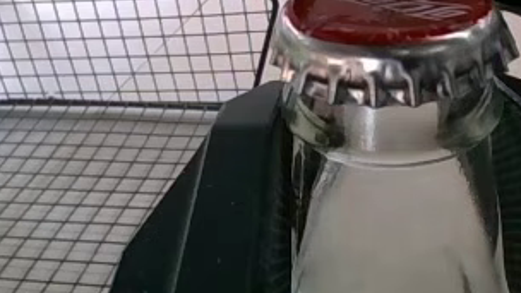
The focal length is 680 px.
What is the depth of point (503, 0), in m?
0.12
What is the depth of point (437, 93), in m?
0.07
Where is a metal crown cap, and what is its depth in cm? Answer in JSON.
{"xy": [374, 38], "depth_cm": 7.7}
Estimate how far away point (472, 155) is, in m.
0.08
